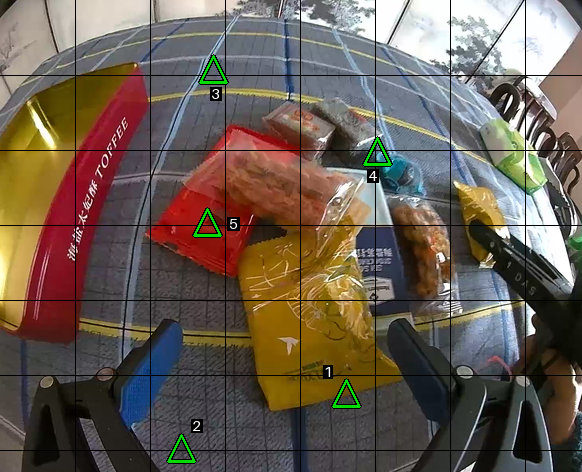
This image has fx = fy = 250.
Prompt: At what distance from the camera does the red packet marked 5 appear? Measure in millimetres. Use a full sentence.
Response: From the viewpoint of this photo, the red packet marked 5 is 141 mm away.

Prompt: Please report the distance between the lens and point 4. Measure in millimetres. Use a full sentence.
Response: Measured from the camera, point 4 is 215 mm away.

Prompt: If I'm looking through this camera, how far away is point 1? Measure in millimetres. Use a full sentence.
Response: The camera is separated from point 1 by 109 mm.

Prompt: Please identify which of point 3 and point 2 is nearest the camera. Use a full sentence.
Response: Between point 3 and point 2, the one closer to the camera is point 2.

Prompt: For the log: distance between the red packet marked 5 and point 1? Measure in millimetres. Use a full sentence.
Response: The red packet marked 5 and point 1 sit about 125 mm from each other.

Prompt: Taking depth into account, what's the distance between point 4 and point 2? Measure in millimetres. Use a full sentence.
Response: The Euclidean distance from point 4 to point 2 measures 277 mm.

